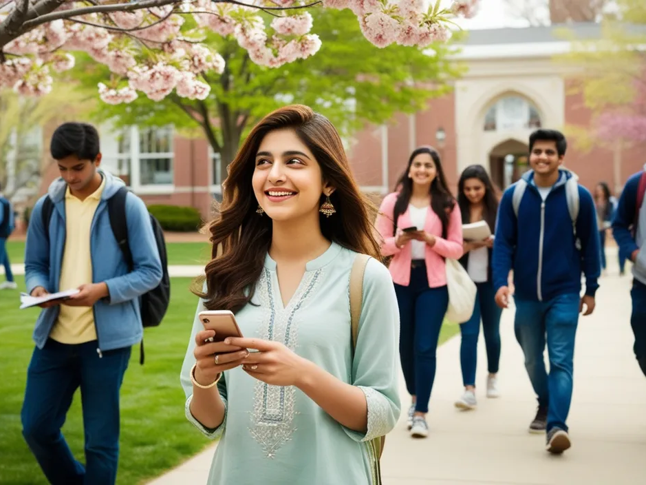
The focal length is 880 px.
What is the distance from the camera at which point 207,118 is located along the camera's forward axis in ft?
84.4

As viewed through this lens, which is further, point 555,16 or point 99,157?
point 555,16

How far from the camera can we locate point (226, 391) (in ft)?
8.64

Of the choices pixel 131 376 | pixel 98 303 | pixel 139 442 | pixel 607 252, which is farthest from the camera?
pixel 607 252

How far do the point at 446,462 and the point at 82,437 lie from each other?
258cm

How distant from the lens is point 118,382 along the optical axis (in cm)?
434

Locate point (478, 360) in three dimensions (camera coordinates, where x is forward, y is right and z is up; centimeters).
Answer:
(986, 173, -131)

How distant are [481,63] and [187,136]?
51.8 ft

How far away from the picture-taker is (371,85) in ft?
80.2

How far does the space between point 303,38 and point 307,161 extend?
125 inches

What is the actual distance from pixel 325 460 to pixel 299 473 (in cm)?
8

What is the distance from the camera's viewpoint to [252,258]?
105 inches

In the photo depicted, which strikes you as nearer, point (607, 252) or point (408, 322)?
point (408, 322)

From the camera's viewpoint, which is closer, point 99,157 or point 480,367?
point 99,157

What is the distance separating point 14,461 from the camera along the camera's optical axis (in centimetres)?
563

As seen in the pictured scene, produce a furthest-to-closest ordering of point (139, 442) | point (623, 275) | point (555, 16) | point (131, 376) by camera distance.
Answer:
point (555, 16) → point (623, 275) → point (131, 376) → point (139, 442)

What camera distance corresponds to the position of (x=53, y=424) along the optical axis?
4.17 m

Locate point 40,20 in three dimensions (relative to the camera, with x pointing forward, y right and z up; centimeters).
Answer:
(443, -143, 112)

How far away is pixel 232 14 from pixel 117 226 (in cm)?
184

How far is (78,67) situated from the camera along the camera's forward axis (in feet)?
78.4

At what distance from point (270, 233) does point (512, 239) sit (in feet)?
12.5

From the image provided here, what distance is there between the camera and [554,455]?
5.78m

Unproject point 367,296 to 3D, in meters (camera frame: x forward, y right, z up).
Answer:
(2.50, 0.12, -0.15)
